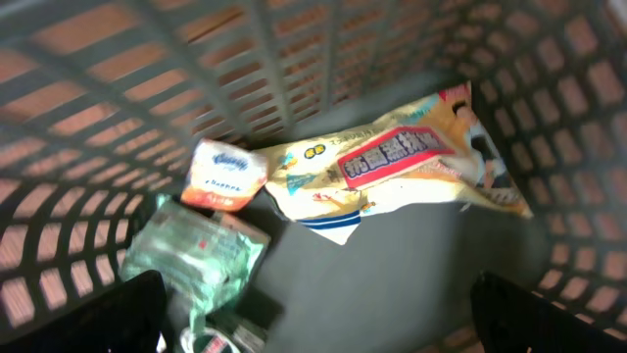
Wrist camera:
<question>Turn this photo upside down. Is the mint-green plastic wipes pack then to the right or left of the gripper?</question>
<answer>Right.</answer>
<question>A stop to keep the mint-green plastic wipes pack from being dragged toward the gripper should go on which side of the mint-green plastic wipes pack, left or right, in the camera's view?</question>
<answer>Right.</answer>
